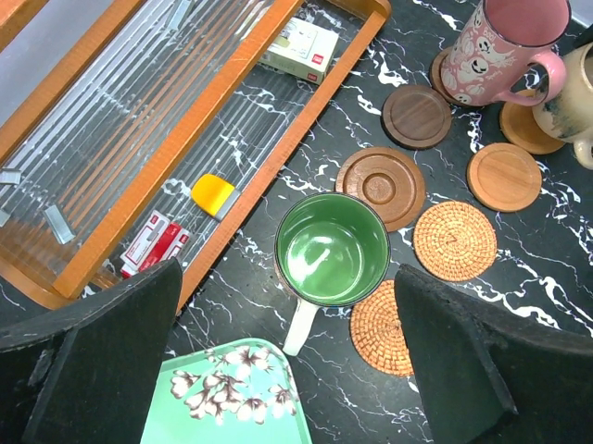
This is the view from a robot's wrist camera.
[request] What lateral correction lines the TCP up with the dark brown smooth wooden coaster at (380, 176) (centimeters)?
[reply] 11.1 centimeters right
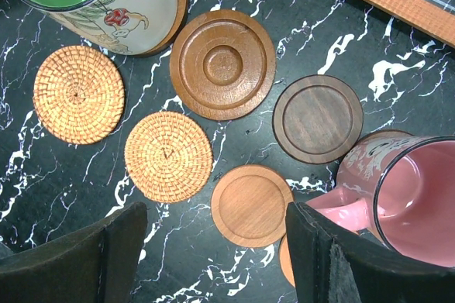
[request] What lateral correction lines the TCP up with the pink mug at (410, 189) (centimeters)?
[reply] 18.8 centimeters right
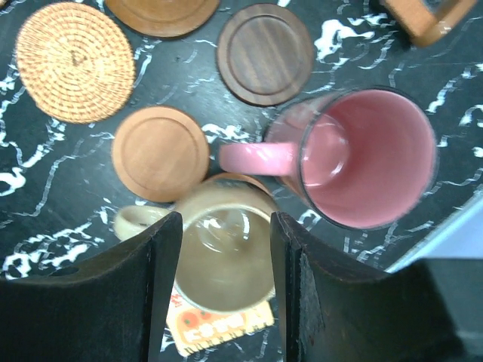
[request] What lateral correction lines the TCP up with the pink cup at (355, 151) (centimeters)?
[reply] 11.1 centimeters right
